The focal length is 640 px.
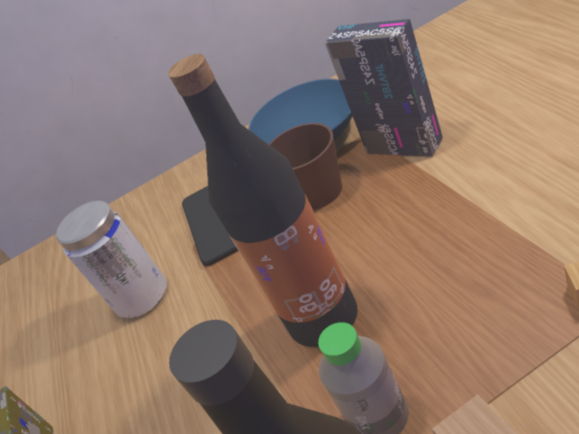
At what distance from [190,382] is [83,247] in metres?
0.48

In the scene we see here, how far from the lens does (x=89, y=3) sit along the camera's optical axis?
95.8 centimetres

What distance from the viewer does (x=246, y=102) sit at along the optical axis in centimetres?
113.1

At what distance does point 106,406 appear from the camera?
2.216 ft

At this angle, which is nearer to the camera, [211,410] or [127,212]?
[211,410]

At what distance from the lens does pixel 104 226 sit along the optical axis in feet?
2.27

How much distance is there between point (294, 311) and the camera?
59.3 cm

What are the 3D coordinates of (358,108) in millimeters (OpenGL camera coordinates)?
(84, 132, -776)

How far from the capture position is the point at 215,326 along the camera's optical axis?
26.1 centimetres

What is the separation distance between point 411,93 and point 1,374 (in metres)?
0.60

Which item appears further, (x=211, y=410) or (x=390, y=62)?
(x=390, y=62)

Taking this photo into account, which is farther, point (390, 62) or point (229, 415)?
point (390, 62)

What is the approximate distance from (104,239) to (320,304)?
10.17 inches

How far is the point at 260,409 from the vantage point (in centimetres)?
26.5

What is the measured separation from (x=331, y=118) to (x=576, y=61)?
32.5 centimetres

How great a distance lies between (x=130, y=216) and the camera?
3.074 ft

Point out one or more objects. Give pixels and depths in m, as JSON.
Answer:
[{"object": "cup", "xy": [319, 170], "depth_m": 0.738}, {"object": "jar", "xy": [112, 258], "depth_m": 0.703}]

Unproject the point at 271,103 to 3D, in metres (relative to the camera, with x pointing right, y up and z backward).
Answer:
(-0.026, 0.166, -0.936)
